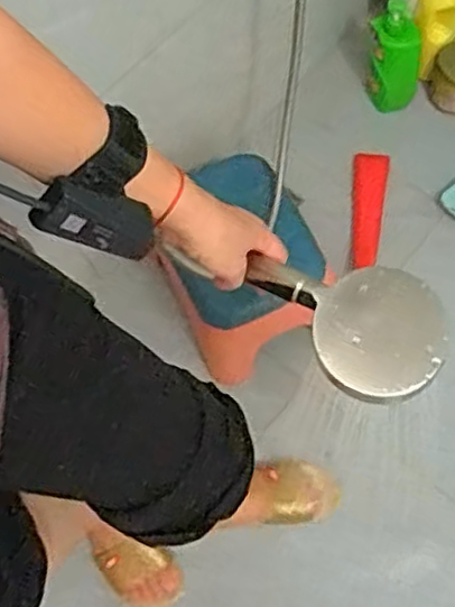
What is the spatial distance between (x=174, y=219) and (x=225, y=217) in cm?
4.3

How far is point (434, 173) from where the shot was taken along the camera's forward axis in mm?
1273

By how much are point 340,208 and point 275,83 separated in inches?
9.77

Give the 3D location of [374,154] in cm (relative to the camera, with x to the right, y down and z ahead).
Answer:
(26.5, -26.8, 127.7)

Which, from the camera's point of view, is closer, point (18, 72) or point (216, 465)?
point (18, 72)

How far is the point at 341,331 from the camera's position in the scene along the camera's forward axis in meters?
0.529

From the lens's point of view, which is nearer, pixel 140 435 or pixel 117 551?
pixel 140 435

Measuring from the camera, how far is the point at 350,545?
3.527 feet

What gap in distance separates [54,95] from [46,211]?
2.47 inches

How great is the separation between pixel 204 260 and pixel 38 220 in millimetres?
152

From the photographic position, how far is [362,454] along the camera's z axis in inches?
44.18

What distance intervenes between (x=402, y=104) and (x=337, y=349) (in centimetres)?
86.1

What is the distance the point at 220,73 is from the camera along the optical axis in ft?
3.634

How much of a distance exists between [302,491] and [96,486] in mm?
548

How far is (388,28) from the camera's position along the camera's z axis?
116.7 centimetres

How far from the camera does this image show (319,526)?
3.559ft

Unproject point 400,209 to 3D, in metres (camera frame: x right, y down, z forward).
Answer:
(0.308, -0.168, 1.267)

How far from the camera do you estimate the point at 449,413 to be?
3.730ft

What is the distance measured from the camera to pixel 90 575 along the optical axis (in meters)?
1.104

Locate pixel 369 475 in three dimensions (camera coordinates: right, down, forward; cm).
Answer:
(21.6, 25.7, 111.2)

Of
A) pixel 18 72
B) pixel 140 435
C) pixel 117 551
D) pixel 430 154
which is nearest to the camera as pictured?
pixel 18 72

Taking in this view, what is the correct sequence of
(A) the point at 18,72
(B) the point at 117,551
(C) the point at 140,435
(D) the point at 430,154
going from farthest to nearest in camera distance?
(D) the point at 430,154
(B) the point at 117,551
(C) the point at 140,435
(A) the point at 18,72
